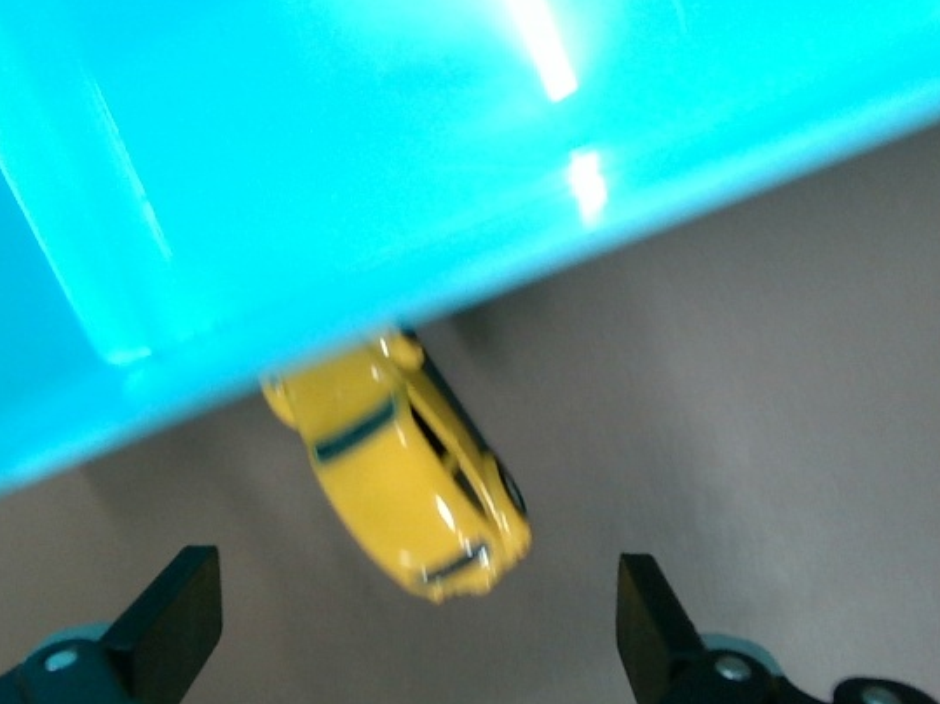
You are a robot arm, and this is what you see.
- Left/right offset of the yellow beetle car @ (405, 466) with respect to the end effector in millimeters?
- 6 mm to the left
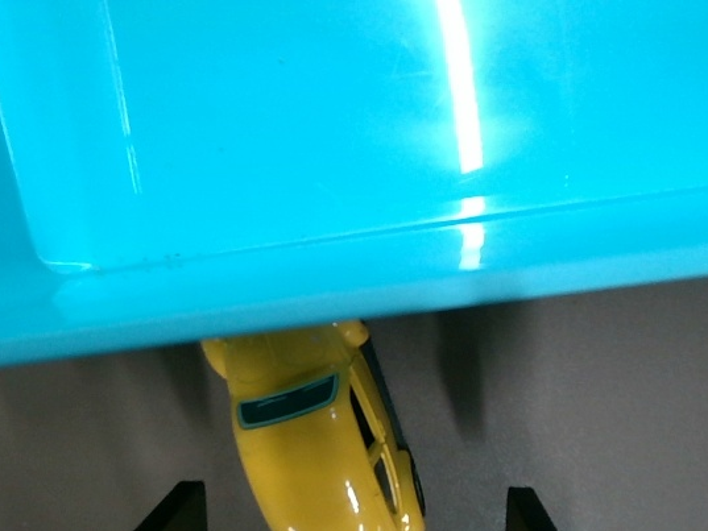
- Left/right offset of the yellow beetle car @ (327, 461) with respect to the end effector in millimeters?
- 6 mm to the left
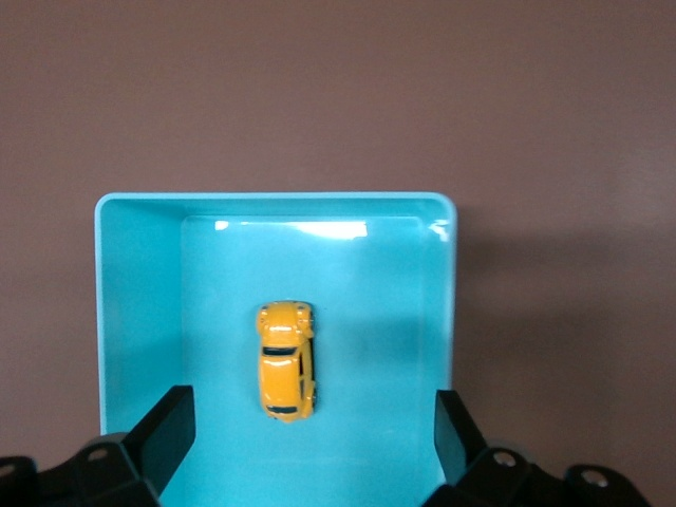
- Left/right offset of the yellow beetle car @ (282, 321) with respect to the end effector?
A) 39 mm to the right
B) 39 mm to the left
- B) 39 mm to the left
